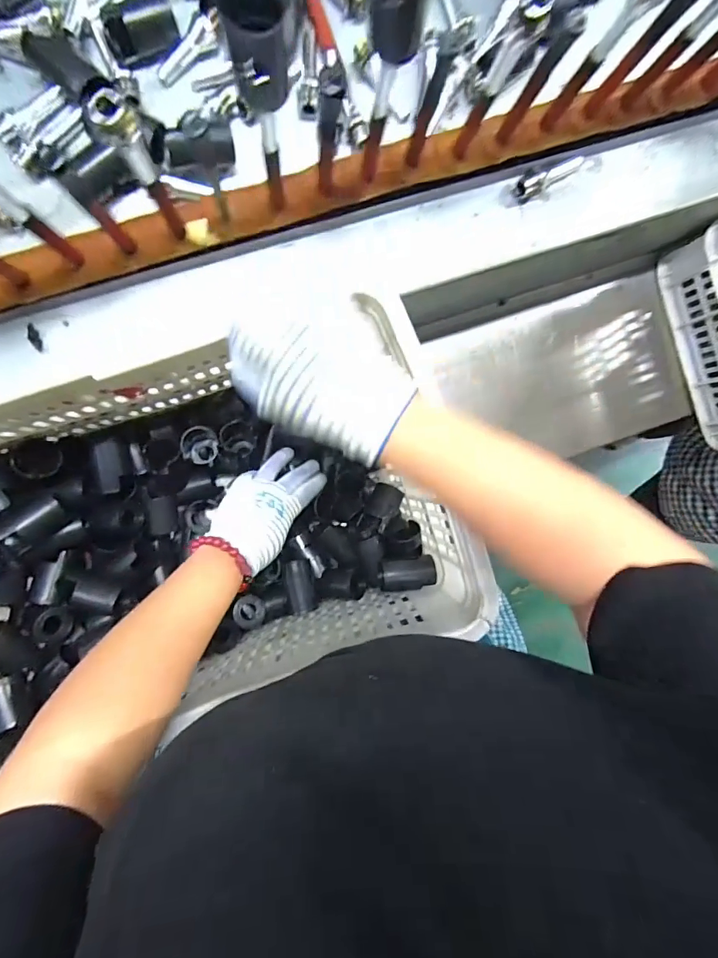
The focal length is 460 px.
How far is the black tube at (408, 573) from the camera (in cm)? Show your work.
Endpoints: (379, 579), (436, 569)
True size ~ 7.3 cm
Apparent size = sqrt((436 - 379)**2 + (579 - 569)**2) = 58 px
Depth = focal length * true size / apparent size = 460 * 7.3 / 58 = 57.9 cm
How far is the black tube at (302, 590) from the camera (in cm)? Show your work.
Endpoints: (292, 559), (307, 613)
True size ~ 7.3 cm
Apparent size = sqrt((307 - 292)**2 + (613 - 559)**2) = 56 px
Depth = focal length * true size / apparent size = 460 * 7.3 / 56 = 60.0 cm
